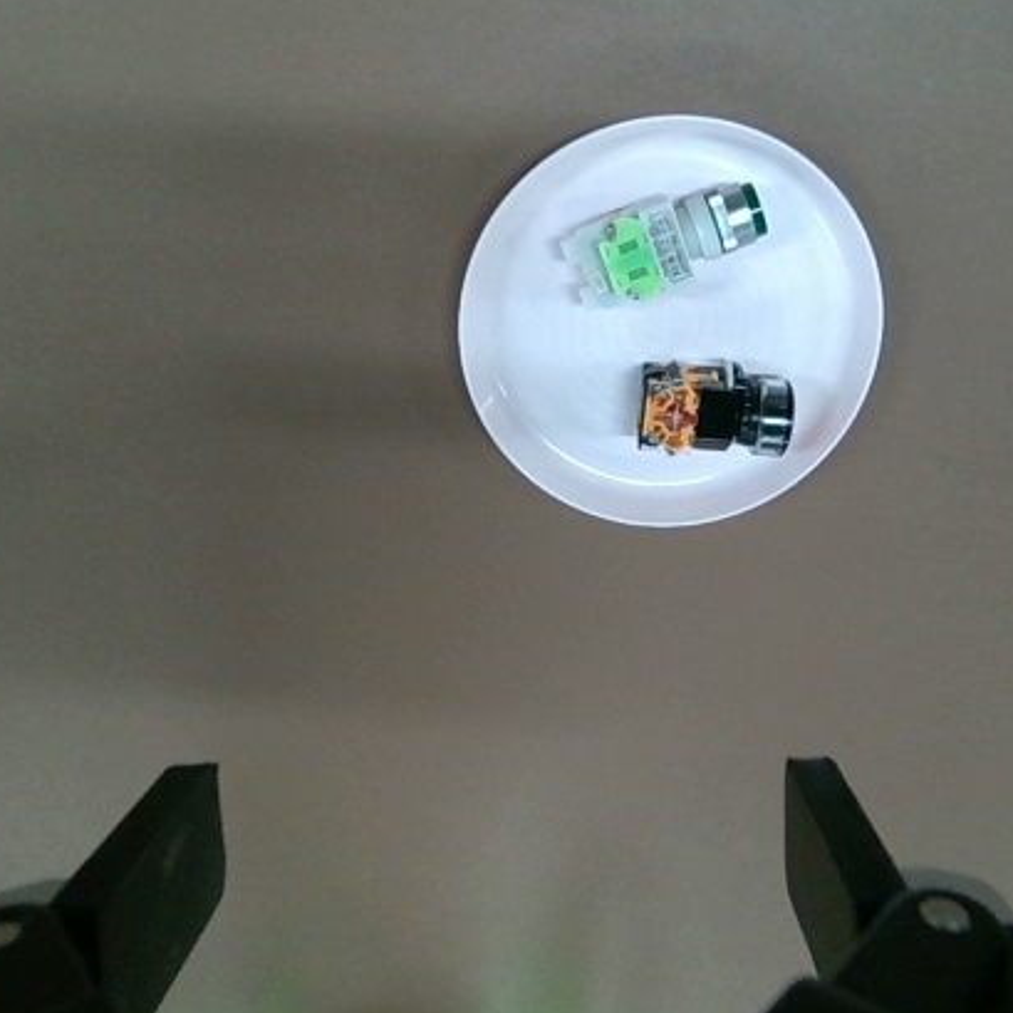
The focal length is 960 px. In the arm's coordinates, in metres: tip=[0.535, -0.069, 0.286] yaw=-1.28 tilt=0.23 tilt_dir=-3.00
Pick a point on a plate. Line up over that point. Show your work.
Plate: pixel (541, 328)
Spot straight below the gripper: (555, 346)
Error right in the image ≈ -0.007 m
Error up in the image ≈ 0.008 m
Image right, in the arm's axes = (cos(yaw), sin(yaw)) = (cos(-1.28), sin(-1.28)) = (0.287, -0.958)
Image up, in the arm's axes = (-sin(yaw), cos(yaw)) = (0.958, 0.287)
Move = error right × image right + error up × image up = -0.007 × (0.287, -0.958) + 0.008 × (0.958, 0.287) = (0.006, 0.009) m
Target = tip + move = (0.535, -0.069) + (0.006, 0.009) = (0.541, -0.060) m
Length of the move = √(0.006² + 0.009²) = 0.011 m
Lined up already (within 0.02 m)? 0.011 < 0.02, so yes
